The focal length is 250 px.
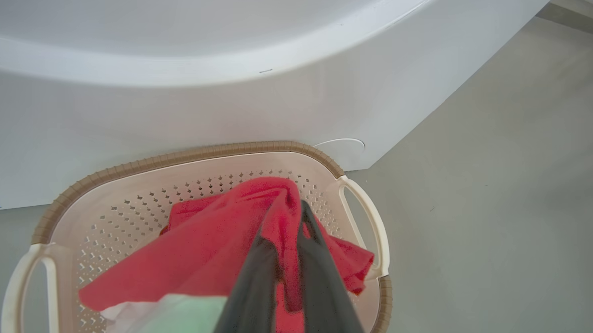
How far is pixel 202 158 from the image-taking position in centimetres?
23.1

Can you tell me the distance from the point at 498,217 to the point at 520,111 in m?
0.395

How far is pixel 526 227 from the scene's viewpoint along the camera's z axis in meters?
0.458

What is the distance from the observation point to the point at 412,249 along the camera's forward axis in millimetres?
371

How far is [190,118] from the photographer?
18.9cm

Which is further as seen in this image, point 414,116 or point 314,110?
point 414,116

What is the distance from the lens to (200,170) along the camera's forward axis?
241 mm

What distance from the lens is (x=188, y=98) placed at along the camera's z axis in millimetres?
170

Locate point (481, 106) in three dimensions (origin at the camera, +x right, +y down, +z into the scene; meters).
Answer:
(0.475, -0.155, 0.608)

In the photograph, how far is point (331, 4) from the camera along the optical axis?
0.148 metres

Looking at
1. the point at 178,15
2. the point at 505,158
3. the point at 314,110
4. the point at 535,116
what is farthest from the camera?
the point at 535,116

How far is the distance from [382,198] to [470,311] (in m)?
0.204

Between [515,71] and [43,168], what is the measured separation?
1104 mm

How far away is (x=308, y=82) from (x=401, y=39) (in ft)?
0.232

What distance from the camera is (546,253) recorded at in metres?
0.440

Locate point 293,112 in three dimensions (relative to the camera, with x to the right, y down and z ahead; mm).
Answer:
(-3, -48, 215)

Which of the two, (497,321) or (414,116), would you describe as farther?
(497,321)

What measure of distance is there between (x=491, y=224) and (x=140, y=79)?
56.3cm

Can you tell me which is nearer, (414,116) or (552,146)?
(414,116)

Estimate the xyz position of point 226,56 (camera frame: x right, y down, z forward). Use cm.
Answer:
(-4.7, -7.4, 16.3)

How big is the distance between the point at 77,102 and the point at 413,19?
22.1cm

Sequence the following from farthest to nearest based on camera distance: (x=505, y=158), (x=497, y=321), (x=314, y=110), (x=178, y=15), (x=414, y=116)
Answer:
(x=505, y=158) > (x=497, y=321) > (x=414, y=116) > (x=314, y=110) > (x=178, y=15)

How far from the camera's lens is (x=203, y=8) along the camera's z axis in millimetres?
134
